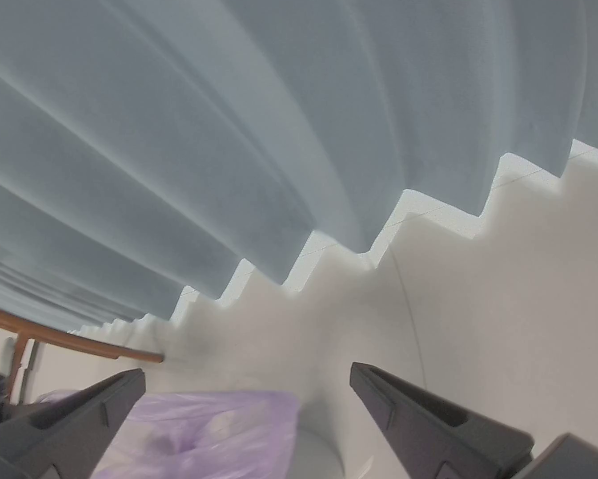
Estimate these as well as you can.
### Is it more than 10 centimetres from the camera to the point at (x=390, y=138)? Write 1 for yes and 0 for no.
1

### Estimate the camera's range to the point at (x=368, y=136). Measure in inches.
roughly 10.1 inches

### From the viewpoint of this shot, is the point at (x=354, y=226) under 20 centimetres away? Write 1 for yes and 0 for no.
0

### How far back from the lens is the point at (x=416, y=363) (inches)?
roughly 11.6 inches

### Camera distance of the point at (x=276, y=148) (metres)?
roughly 0.266 metres

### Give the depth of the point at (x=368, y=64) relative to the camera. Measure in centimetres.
roughly 21.2 centimetres

